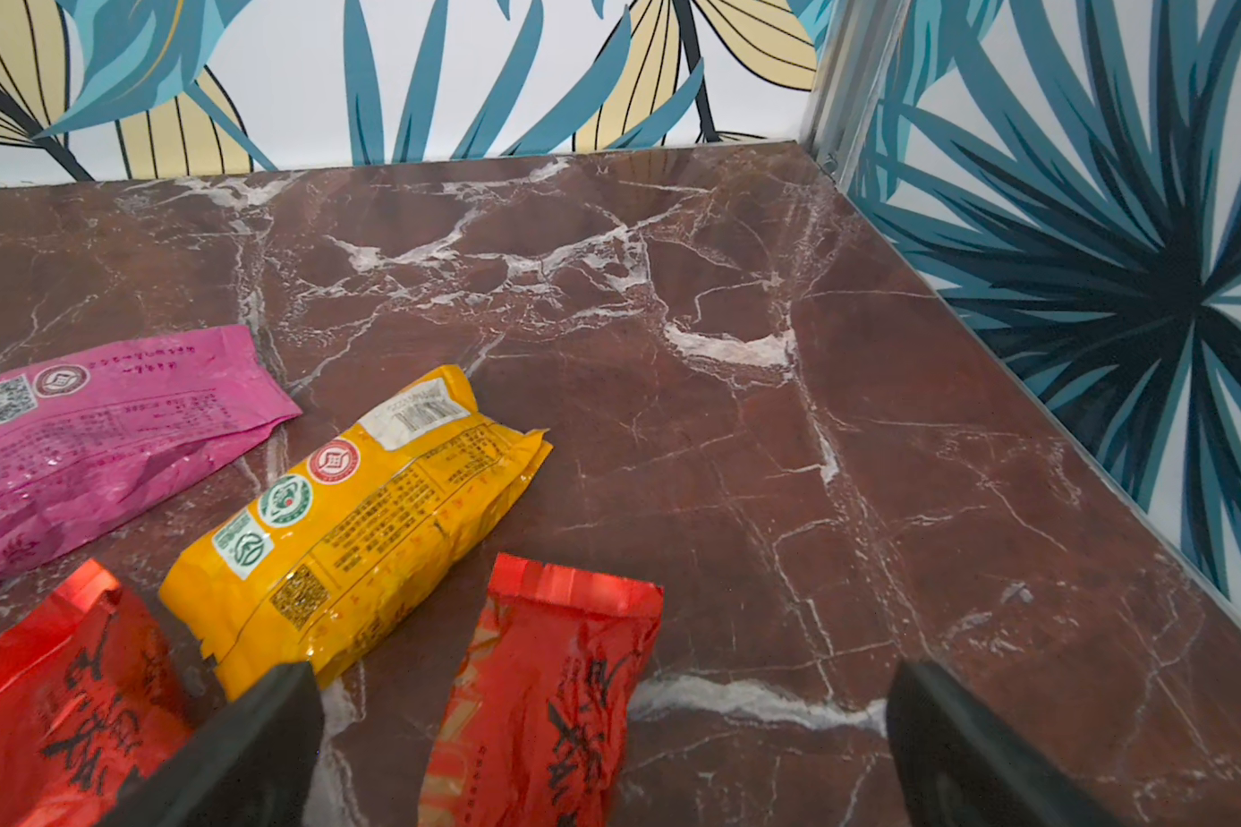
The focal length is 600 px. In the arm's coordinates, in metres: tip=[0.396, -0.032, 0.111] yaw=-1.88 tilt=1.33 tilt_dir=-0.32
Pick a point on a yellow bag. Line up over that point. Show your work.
Yellow bag: at (297, 585)
Where the gripper would land: (589, 816)
Gap right in the image ≈ -0.084 m
Gap up in the image ≈ 0.049 m
Image right, in the arm's axes = (cos(yaw), sin(yaw)) = (cos(-1.88), sin(-1.88)) = (-0.304, -0.953)
Image up, in the arm's axes = (-sin(yaw), cos(yaw)) = (0.953, -0.304)
Move = gap right * image right + gap up * image up = -0.084 * (-0.304, -0.953) + 0.049 * (0.953, -0.304) = (0.072, 0.065) m
New position = tip + move = (0.396, -0.032) + (0.072, 0.065) = (0.468, 0.033) m
Distance to move = sqrt(0.072^2 + 0.065^2) = 0.097 m
Lined up to begin with (within 0.02 m)? 0.097 >= 0.02, so no
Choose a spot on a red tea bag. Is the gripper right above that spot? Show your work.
Red tea bag: at (523, 768)
Where the gripper would land: (589, 816)
Gap right in the image ≈ -0.016 m
Gap up in the image ≈ 0.010 m
Image right, in the arm's axes = (cos(yaw), sin(yaw)) = (cos(-1.88), sin(-1.88)) = (-0.304, -0.953)
Image up, in the arm's axes = (-sin(yaw), cos(yaw)) = (0.953, -0.304)
Move = gap right * image right + gap up * image up = -0.016 * (-0.304, -0.953) + 0.010 * (0.953, -0.304) = (0.014, 0.012) m
New position = tip + move = (0.396, -0.032) + (0.014, 0.012) = (0.410, -0.020) m
Distance to move = sqrt(0.014^2 + 0.012^2) = 0.018 m
Lined up (within 0.02 m)? 0.018 < 0.02, so yes
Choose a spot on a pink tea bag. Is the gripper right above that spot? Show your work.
Pink tea bag: at (64, 443)
Where the gripper would land: (589, 816)
Gap right in the image ≈ -0.174 m
Gap up in the image ≈ 0.089 m
Image right, in the arm's axes = (cos(yaw), sin(yaw)) = (cos(-1.88), sin(-1.88)) = (-0.304, -0.953)
Image up, in the arm's axes = (-sin(yaw), cos(yaw)) = (0.953, -0.304)
Move = gap right * image right + gap up * image up = -0.174 * (-0.304, -0.953) + 0.089 * (0.953, -0.304) = (0.138, 0.139) m
New position = tip + move = (0.396, -0.032) + (0.138, 0.139) = (0.534, 0.107) m
Distance to move = sqrt(0.138^2 + 0.139^2) = 0.196 m
Lined up (within 0.02 m)? 0.196 >= 0.02, so no
